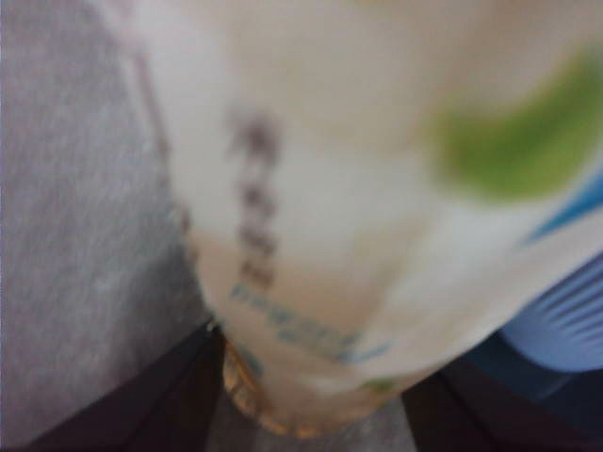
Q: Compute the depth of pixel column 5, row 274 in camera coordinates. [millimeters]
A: Around 151 millimeters.
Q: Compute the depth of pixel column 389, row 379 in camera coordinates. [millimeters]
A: Around 84 millimeters.
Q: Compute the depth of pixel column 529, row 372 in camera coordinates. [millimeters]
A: Around 147 millimeters.
